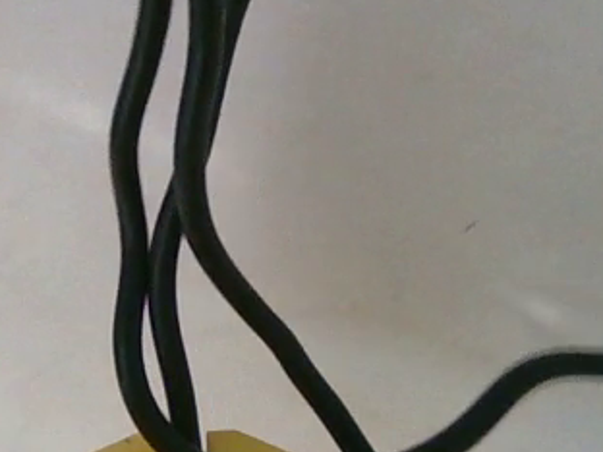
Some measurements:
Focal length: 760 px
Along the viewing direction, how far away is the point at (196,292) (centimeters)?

11.3 cm.

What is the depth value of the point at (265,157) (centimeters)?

10.2 cm.

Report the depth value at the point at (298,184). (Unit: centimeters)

10.3 cm.

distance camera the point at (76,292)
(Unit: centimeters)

11.8 cm.

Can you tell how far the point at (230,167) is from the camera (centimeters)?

10.3 cm.

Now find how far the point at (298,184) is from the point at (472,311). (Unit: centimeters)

2.9 cm.

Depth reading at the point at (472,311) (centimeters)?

10.6 cm.

